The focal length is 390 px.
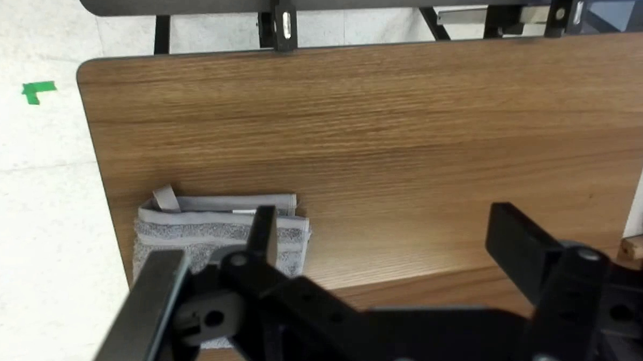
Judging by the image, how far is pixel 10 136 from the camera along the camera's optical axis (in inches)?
39.70

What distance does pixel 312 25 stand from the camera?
3.419 ft

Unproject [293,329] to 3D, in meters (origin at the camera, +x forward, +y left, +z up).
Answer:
(0.086, 0.006, -0.033)

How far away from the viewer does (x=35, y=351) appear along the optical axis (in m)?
1.276

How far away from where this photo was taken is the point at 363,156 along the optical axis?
42.4 cm

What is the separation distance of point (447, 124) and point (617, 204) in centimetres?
28.2

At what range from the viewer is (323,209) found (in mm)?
440

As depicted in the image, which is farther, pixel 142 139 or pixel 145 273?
pixel 142 139

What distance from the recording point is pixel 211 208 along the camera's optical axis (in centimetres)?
40.3

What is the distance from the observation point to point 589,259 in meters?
0.114

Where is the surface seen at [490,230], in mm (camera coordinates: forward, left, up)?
(162, -69, -21)

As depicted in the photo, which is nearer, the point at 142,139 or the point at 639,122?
the point at 142,139

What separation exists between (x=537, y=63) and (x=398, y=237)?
0.242 m

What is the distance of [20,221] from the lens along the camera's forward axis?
1097 millimetres

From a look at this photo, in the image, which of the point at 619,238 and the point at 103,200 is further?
the point at 103,200

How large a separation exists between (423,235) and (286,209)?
0.175 meters

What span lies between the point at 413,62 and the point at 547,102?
0.556 ft

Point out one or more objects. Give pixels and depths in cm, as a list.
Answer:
- table [382, 117]: 41.0 cm
- towel [210, 231]: 40.4 cm
